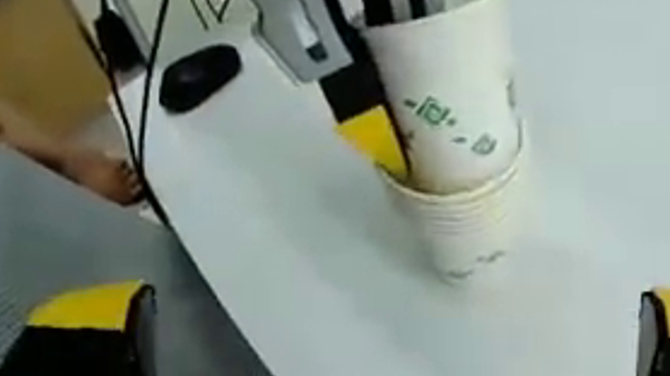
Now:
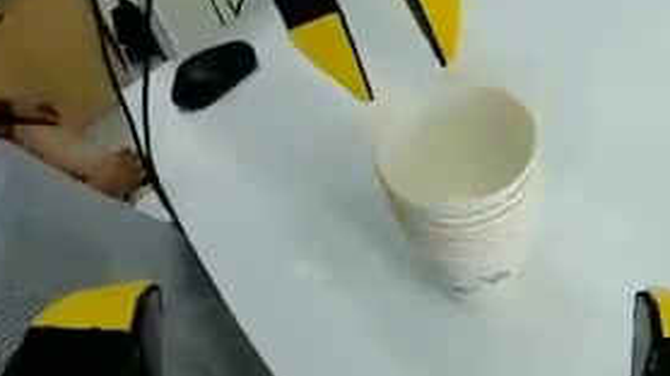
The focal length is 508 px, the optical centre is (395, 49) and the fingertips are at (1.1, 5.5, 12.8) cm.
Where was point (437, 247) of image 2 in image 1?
[430, 231]
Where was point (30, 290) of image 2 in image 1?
[25, 290]
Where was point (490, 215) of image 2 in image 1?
[480, 203]
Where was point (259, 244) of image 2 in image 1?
[249, 241]
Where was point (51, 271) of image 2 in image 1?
[46, 271]
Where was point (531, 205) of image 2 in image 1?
[520, 193]
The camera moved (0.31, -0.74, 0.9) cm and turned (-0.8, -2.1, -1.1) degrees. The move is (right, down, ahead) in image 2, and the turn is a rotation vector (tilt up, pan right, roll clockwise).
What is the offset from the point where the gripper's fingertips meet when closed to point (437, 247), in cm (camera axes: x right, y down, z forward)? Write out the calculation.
Match in image 1: (430, 231)
Lens distortion: too large to triangulate
Estimated depth ~ 23.4 cm
Right of the camera ~ 2.1 cm
Down from the camera ~ 9.6 cm
Offset = (right, down, depth) - fingertips = (2.1, 9.6, 23.4) - (1.1, 5.5, 12.8) = (1.0, 4.1, 10.6) cm
Is that point where the fingertips would close? no
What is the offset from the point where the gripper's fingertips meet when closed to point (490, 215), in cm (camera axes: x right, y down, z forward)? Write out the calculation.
Match in image 1: (480, 203)
Lens distortion: too large to triangulate
Estimated depth ~ 21.4 cm
Right of the camera ~ 4.2 cm
Down from the camera ~ 7.4 cm
Offset = (right, down, depth) - fingertips = (4.2, 7.4, 21.4) - (1.1, 5.5, 12.8) = (3.1, 1.9, 8.6) cm
Is that point where the fingertips would close? no
